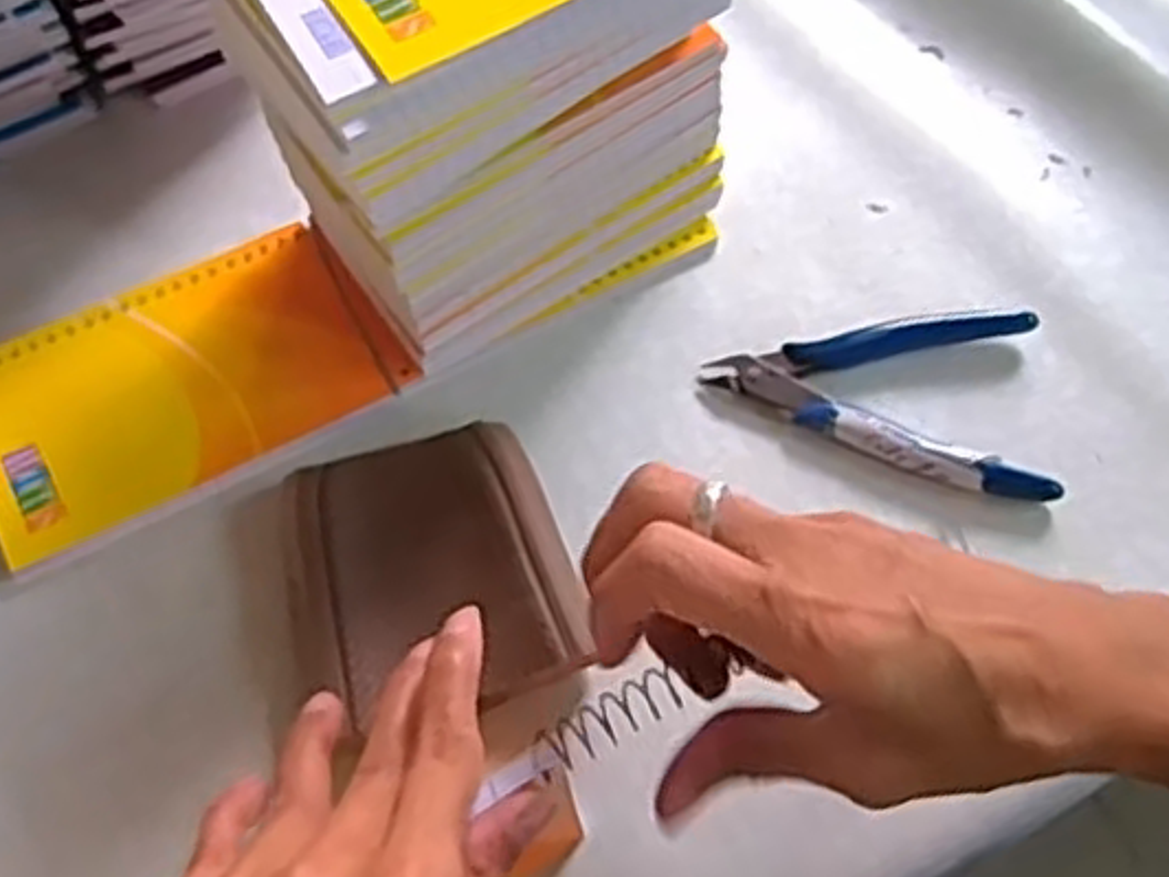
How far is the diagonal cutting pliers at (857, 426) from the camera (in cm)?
44.3
